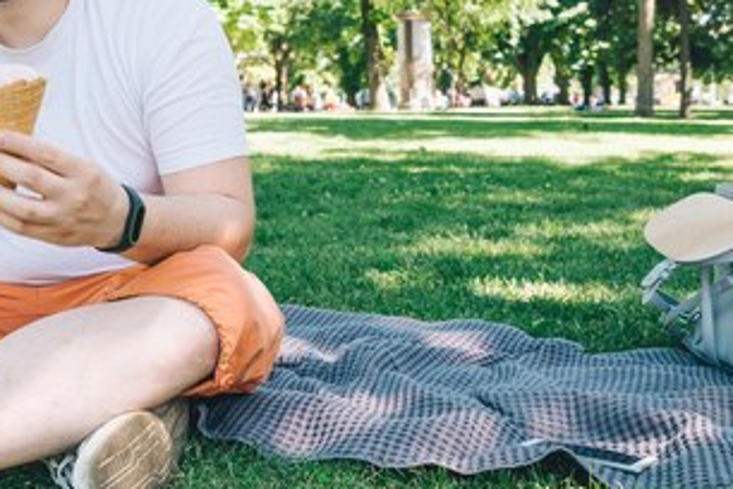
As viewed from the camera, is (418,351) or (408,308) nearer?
(418,351)

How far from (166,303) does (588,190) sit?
278 inches

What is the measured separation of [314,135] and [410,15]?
21.1 metres

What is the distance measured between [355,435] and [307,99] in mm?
53192

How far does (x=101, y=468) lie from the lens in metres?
2.15

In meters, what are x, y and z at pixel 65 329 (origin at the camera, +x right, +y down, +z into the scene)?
(-0.68, 0.19, 2.29)

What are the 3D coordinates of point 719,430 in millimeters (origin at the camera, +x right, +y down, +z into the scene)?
(896, 472, 2784)

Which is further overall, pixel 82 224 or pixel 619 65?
pixel 619 65

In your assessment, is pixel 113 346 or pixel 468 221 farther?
pixel 468 221

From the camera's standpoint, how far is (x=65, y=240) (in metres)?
2.22

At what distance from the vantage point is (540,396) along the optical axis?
10.00 feet

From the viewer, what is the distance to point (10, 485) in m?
2.38

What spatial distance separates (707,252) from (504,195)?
526 centimetres

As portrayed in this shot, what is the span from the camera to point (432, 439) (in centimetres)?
268

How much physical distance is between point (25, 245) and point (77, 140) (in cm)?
34

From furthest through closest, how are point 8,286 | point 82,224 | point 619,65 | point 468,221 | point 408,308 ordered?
point 619,65 → point 468,221 → point 408,308 → point 8,286 → point 82,224

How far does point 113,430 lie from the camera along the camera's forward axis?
2.17m

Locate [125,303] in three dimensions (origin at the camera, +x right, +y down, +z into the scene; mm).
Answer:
(-565, 138, 2384)

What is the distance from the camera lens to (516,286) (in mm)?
5024

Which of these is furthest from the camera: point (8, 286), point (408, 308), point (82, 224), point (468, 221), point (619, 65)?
point (619, 65)

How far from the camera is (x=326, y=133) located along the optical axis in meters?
18.9

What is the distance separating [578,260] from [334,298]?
162cm

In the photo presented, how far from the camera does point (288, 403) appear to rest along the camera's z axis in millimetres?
2882
